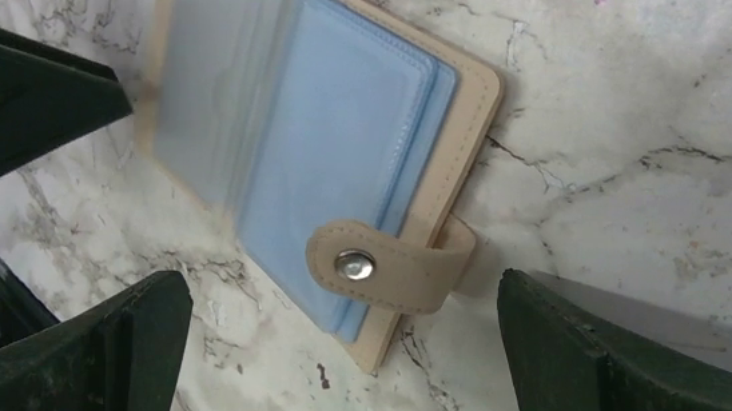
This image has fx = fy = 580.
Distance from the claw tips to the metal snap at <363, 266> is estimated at 1.1 centimeters.
